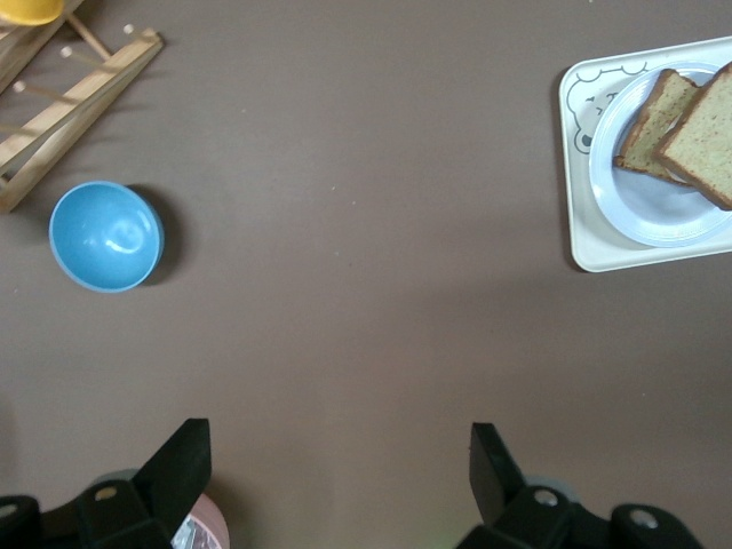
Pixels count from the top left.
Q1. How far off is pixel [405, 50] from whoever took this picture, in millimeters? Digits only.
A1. 549

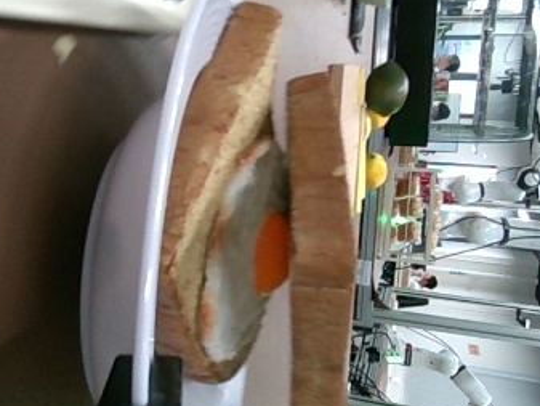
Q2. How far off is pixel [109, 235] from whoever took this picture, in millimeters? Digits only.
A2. 166

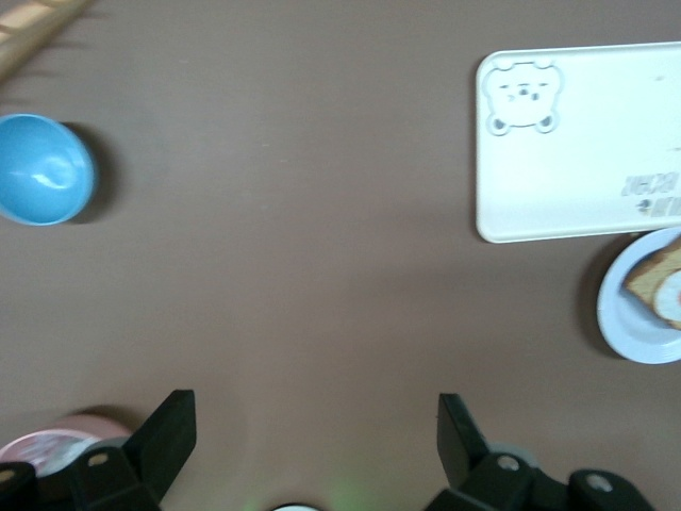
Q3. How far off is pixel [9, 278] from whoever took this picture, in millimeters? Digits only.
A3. 582

